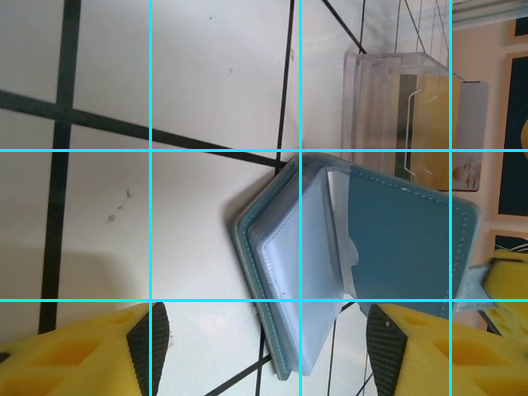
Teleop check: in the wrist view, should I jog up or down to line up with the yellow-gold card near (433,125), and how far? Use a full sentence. In the end effector frame, the vertical misalignment between the approach axis and the yellow-gold card near (433,125) is 1.5 cm up.
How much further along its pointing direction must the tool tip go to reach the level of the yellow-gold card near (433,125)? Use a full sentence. To be level with the yellow-gold card near (433,125), the gripper must still advance 17.2 cm.
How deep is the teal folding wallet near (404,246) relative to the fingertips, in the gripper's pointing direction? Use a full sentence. Along the gripper's pointing direction, the teal folding wallet near (404,246) lies ahead of the fingertips by 5.9 cm.
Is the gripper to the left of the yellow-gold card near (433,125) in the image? yep
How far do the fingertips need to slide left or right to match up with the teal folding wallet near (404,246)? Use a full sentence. The off-center distance of the teal folding wallet near (404,246) from the gripper centerline is 6.5 cm right.
